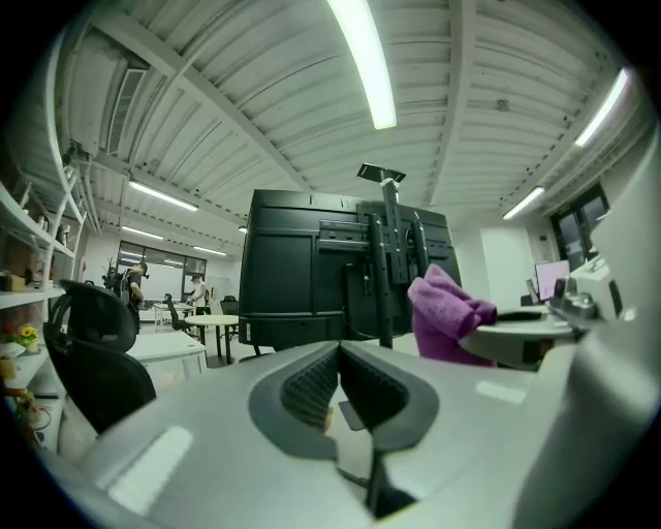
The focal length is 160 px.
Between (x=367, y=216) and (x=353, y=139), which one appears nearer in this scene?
(x=367, y=216)

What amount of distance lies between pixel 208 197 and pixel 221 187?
0.490 metres

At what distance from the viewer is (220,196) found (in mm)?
2378

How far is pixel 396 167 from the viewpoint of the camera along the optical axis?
1916 mm

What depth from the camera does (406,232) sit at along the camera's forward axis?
65.5 centimetres

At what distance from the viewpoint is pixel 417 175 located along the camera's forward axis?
2.007m

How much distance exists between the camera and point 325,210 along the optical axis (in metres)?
0.703

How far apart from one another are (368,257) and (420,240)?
0.819 ft

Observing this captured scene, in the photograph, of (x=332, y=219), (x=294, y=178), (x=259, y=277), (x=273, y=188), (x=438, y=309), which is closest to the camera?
(x=438, y=309)

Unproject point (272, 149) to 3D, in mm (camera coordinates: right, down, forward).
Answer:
(-710, -1342, 1518)

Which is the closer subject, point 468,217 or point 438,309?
point 438,309

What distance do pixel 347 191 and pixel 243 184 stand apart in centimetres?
174.2

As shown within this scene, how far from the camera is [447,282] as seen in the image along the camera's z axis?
132 mm

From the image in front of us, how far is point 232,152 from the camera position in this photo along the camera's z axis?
153.3cm

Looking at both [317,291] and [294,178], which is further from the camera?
[294,178]

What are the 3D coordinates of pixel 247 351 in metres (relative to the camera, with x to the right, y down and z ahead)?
(-1.696, 1.758, 2.627)

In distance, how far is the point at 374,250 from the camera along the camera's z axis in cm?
56.5

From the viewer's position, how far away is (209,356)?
2.060 metres

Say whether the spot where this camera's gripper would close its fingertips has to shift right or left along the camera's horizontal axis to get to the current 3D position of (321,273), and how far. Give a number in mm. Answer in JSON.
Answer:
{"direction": "left", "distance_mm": 52}

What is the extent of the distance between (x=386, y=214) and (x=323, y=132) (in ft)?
4.868

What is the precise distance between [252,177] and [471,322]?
2.731 metres

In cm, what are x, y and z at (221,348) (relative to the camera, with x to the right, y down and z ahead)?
(-225.7, 173.3, 253.4)

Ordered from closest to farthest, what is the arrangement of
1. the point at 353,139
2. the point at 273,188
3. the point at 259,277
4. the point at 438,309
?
the point at 438,309 → the point at 259,277 → the point at 353,139 → the point at 273,188

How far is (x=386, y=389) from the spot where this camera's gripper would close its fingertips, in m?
0.055

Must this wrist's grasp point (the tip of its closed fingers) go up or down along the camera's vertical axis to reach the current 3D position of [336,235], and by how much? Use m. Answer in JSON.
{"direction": "up", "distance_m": 0.162}

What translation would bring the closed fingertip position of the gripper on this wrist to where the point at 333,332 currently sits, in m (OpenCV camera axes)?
(-0.007, 0.206, 0.448)

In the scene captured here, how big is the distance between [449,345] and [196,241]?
5.815 meters
